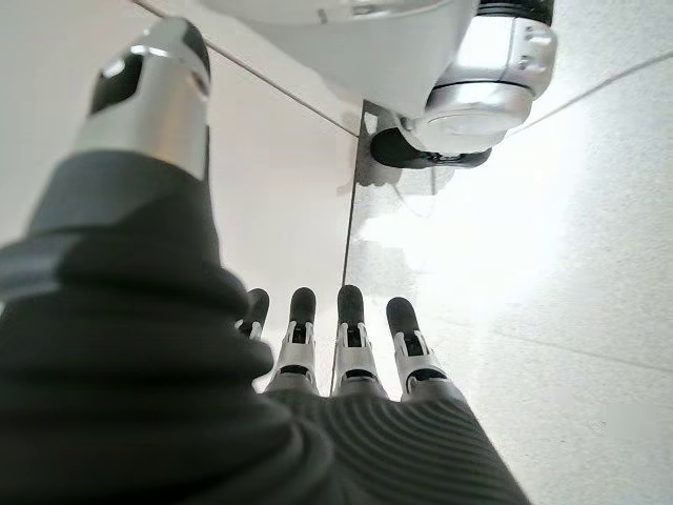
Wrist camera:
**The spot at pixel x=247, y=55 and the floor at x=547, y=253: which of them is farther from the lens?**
Farther: the floor at x=547, y=253

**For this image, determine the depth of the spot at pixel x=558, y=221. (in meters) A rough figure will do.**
It's 0.55 m away.

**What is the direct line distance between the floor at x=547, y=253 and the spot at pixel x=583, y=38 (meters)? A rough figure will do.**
Somewhere around 0.33 m.

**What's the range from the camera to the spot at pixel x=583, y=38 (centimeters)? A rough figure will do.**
Somewhere near 52 cm.

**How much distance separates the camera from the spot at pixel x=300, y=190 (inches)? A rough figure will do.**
The spot at pixel x=300, y=190 sits about 16 in away.

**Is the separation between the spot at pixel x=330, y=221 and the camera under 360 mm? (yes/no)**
No.

